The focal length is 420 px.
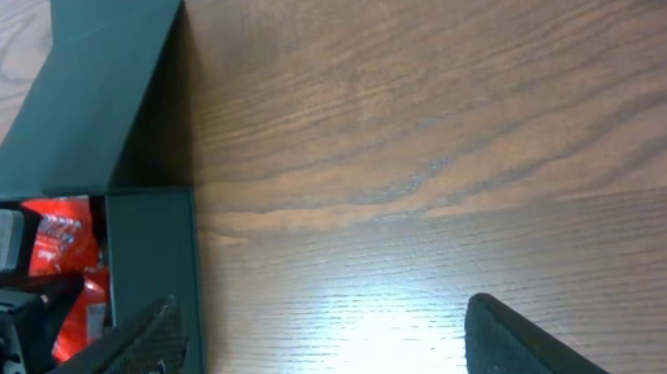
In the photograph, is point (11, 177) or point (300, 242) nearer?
point (300, 242)

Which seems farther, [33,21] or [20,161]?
[33,21]

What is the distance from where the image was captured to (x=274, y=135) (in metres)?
0.317

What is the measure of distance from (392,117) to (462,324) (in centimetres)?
13.5

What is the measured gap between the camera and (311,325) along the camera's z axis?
309 millimetres

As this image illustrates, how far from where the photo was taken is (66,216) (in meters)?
0.373

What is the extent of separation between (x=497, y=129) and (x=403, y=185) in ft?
0.213

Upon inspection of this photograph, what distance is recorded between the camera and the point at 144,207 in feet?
1.027

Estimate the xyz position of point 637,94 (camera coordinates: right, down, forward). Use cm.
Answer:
(15.3, -4.7, 21.5)

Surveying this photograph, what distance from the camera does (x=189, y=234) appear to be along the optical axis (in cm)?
35.2

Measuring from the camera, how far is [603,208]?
224mm

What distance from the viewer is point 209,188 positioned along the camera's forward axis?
1.144ft

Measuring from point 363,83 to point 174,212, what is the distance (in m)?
0.183

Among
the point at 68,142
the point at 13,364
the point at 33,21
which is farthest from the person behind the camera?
the point at 33,21

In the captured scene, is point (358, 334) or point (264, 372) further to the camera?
point (264, 372)

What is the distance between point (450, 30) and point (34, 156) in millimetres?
352

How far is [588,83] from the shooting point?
0.734 ft

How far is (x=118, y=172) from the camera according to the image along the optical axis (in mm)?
293

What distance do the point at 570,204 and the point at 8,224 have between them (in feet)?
1.144

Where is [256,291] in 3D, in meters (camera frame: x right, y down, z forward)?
(-0.060, 0.082, 0.331)

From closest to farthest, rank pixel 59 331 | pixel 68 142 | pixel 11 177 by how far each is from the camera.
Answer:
pixel 59 331 < pixel 68 142 < pixel 11 177

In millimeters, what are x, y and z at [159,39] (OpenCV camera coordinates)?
(-144, -122, 339)

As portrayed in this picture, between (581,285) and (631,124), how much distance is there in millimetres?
87
